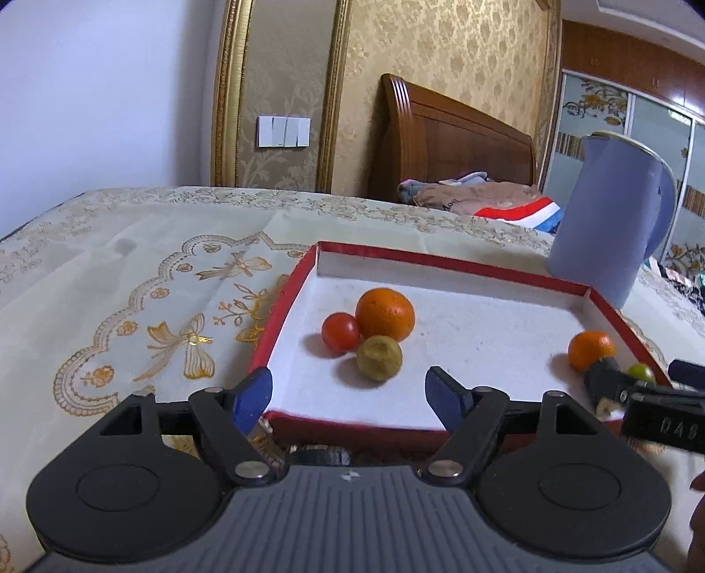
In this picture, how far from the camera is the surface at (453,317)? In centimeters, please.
28.3 centimeters.
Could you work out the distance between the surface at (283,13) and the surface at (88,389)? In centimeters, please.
98.0 centimeters.
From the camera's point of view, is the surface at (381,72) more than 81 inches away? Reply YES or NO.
NO.
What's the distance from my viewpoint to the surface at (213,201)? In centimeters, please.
50.7 centimeters.
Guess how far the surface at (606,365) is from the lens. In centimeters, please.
18.9 centimeters.
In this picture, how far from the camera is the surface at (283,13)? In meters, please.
0.659 meters.
